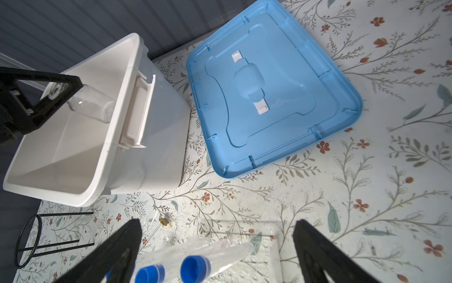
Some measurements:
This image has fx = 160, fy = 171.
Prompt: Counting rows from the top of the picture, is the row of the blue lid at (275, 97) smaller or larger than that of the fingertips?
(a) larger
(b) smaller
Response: b

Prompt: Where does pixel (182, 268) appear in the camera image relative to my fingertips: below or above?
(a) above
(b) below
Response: b

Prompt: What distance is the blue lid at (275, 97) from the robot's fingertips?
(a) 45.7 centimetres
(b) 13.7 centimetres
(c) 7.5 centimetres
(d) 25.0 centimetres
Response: d

